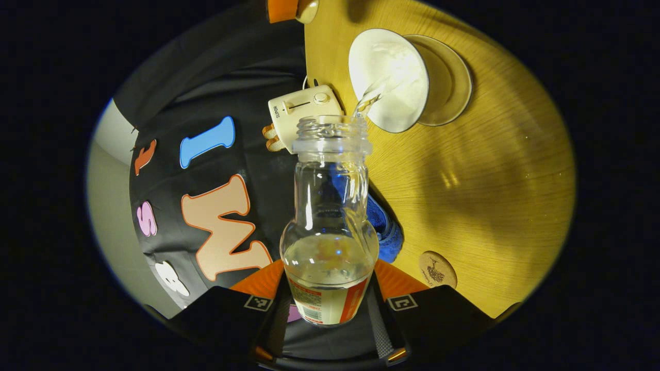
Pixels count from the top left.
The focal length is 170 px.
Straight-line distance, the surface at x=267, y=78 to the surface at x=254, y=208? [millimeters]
508 mm
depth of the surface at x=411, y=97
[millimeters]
79 mm
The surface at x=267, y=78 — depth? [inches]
16.3 in
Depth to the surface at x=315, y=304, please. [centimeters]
8.5 cm
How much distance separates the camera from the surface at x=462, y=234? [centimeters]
13.1 cm
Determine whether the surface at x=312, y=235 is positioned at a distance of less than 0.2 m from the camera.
Yes
